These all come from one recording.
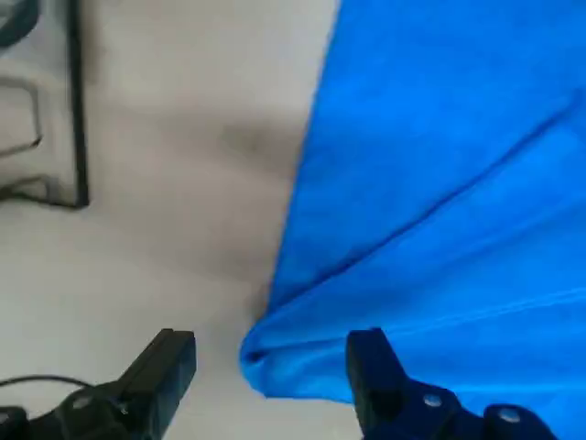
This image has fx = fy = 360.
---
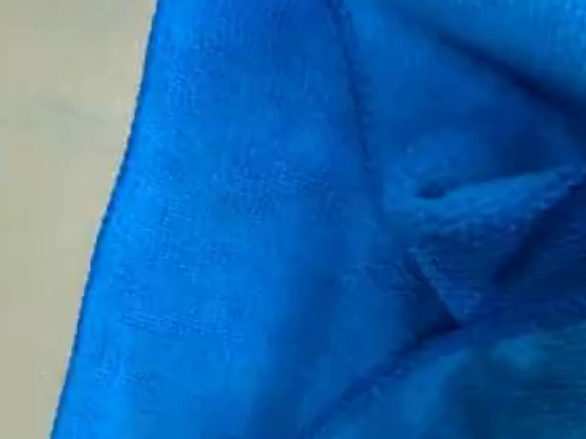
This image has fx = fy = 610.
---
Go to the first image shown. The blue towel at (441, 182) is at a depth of 9.7 in.
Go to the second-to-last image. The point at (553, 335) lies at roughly 11.0 in from the camera.
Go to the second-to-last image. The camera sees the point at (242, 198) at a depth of 10.6 in.
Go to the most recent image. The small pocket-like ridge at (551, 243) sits 5.4 in from the camera.
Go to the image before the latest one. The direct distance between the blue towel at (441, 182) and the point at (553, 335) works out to 6.3 in.
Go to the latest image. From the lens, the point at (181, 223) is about 6.4 in away.
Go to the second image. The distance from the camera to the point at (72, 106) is 6.5 in.
